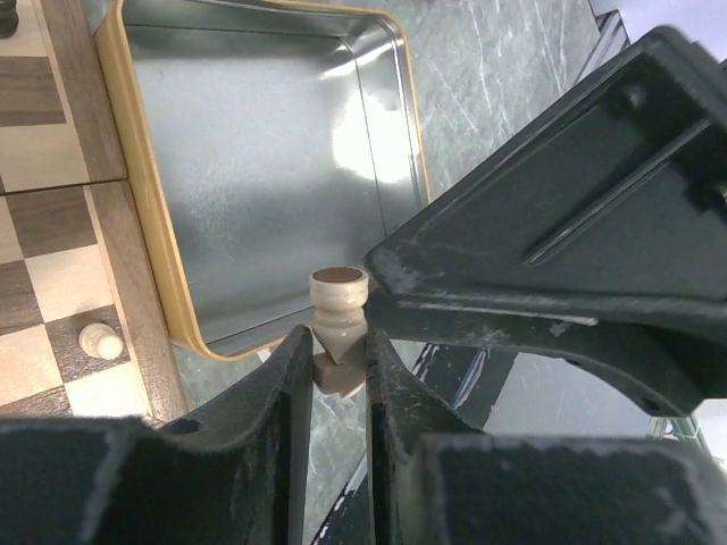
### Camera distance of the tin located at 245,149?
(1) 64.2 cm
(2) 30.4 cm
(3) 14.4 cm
2

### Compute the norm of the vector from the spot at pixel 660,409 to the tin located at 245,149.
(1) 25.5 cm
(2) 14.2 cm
1

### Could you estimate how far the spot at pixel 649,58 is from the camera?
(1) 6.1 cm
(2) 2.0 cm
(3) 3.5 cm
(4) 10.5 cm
4

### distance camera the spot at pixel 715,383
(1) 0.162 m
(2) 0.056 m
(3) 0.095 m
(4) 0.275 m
1

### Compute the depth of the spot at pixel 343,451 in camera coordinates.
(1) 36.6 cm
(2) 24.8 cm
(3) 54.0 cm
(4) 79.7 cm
1

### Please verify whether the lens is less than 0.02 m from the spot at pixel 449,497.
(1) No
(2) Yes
1

